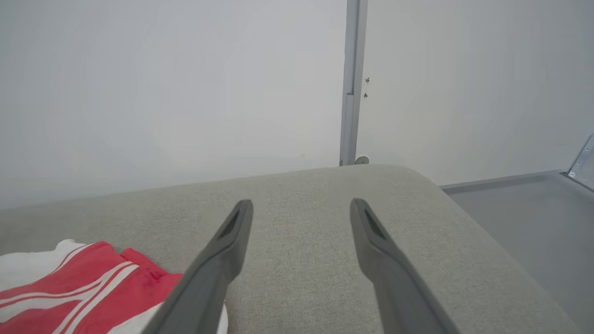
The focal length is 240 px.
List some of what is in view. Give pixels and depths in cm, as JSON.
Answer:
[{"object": "garment", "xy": [72, 291], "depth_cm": 22.6}, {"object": "vertical grey post", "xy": [352, 78], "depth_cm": 63.1}, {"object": "white wall", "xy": [155, 87], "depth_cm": 50.3}]

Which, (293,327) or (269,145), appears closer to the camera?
(293,327)

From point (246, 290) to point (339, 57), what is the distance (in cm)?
48.3

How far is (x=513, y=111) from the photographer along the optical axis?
0.75 m

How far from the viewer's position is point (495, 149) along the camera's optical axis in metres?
0.82

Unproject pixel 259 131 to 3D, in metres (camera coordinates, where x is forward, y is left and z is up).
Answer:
(0.593, 0.092, 0.087)

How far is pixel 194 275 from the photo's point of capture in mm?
72

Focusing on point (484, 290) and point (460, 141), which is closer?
point (484, 290)

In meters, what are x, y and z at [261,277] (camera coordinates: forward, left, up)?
(0.272, 0.039, -0.124)

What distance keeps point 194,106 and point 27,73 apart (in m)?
0.32

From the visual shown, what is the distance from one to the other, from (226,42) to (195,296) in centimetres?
51.6

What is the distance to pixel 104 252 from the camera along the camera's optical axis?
27.4 cm

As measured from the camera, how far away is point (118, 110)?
51.5cm

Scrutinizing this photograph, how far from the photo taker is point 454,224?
0.34m

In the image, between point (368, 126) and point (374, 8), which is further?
point (368, 126)

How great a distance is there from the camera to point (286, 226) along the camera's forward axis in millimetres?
340

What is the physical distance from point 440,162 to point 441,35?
403 mm

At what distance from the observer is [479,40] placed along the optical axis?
62.2cm
